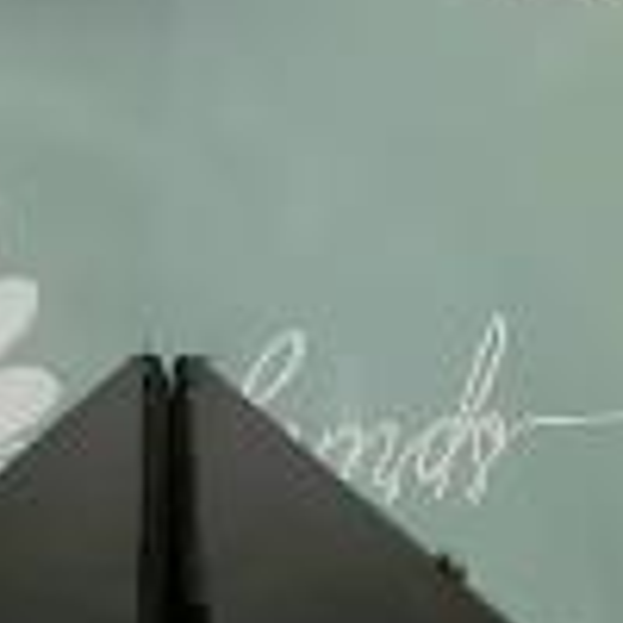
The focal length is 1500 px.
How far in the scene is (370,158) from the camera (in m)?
0.35

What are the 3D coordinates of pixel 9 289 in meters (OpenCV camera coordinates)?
(-0.059, -0.004, 0.290)

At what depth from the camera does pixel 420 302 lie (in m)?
0.36

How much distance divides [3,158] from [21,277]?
2.4 cm

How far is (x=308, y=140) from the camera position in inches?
13.11

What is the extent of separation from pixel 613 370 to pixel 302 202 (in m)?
0.12

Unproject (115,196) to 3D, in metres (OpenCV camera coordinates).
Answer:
(-0.040, -0.023, 0.303)

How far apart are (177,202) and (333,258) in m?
0.04

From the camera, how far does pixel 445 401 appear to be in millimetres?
369

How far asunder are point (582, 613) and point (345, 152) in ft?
0.48

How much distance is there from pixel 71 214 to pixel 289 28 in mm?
68

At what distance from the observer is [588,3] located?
386 millimetres

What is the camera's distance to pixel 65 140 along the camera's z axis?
294mm

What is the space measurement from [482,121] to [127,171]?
0.337ft

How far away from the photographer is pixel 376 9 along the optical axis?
0.34 m

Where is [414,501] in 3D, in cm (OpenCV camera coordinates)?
(2.4, 4.5, 36.5)

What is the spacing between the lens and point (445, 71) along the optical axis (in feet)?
1.17

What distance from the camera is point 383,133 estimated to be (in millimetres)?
347
